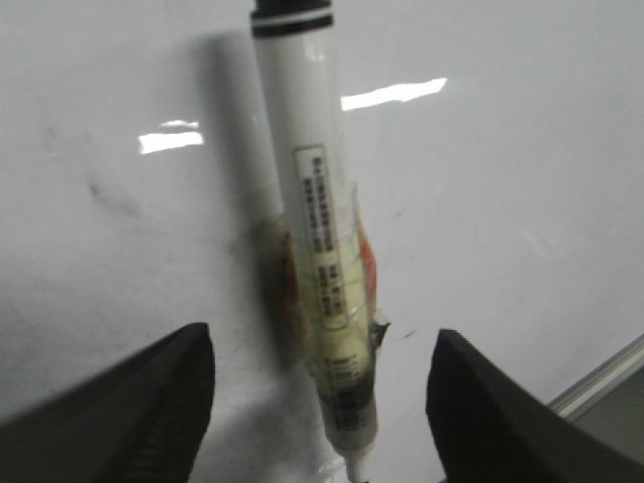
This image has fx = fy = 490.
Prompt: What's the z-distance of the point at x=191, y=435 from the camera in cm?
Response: 9.8

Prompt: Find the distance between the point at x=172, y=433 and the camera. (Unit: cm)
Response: 8.7

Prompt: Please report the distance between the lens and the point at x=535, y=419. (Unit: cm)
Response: 7.9

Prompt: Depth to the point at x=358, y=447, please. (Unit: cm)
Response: 11.6

